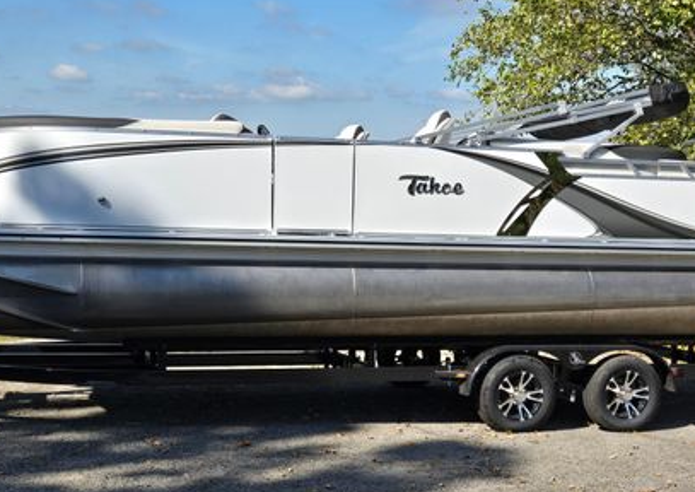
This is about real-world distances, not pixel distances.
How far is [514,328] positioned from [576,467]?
4.01ft

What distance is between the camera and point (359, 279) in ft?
24.4

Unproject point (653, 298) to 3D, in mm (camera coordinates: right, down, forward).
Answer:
(2348, 400, 7942)

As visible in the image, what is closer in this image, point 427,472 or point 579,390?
point 427,472

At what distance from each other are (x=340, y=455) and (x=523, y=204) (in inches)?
95.3

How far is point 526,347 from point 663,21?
713 centimetres

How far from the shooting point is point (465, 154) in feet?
26.0

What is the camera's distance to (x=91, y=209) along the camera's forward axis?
7333 millimetres

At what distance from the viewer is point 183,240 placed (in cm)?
713

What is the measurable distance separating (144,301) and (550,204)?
3.18 metres

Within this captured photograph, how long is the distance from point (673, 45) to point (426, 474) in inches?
370

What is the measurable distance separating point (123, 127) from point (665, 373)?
15.1ft

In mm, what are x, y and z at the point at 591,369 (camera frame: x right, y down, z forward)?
(1930, 978, 8150)

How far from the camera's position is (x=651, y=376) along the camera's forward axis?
26.7 ft

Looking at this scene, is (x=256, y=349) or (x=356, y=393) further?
(x=356, y=393)

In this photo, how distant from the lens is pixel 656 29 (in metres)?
13.9

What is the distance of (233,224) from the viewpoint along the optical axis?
751 cm

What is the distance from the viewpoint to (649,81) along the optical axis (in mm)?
14491

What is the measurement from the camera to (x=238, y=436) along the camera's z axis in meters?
7.50

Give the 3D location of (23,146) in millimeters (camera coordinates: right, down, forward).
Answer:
(-2276, -699, 7323)
